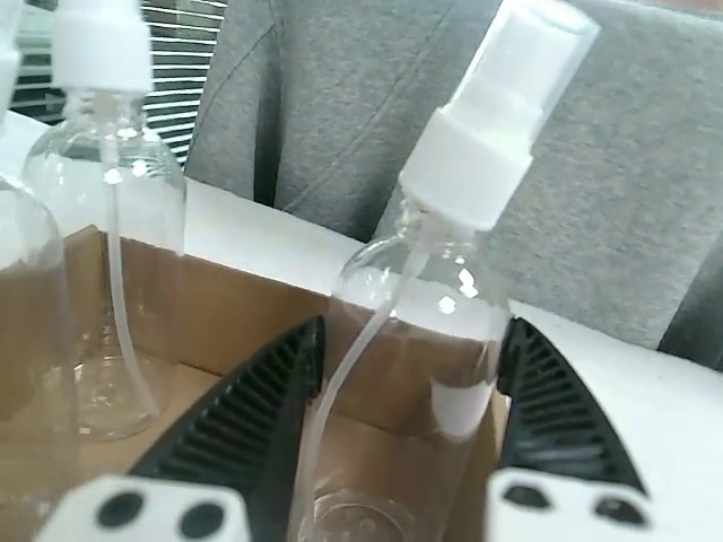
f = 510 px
**Question:** How much farther away does the spot at pixel <327, 64> sit than the cardboard box at <226, 304>? Roughly is fine.
**Answer:** About 14 cm.

**Question:** Are the camera and the spot at pixel <603, 344> separated by more than 50 cm? Write 1 for yes and 0 for no.
**Answer:** 0

**Question:** Has the spot at pixel <112, 174> got more than 9.3 cm of space between it and the camera? Write 1 for yes and 0 for no.
**Answer:** 1

**Question:** The spot at pixel <366, 54> or the spot at pixel <613, 452>: which one is nearer the camera?
**Answer:** The nearer one is the spot at pixel <613, 452>.

**Question:** Does the spot at pixel <236, 482> fall at a range of less than 20 cm from the camera? Write 1 for yes and 0 for no.
**Answer:** 1

**Question:** From this vantage point, how far off is the spot at pixel <315, 281>? Roughly is fine.
**Answer:** Maybe 30 cm.

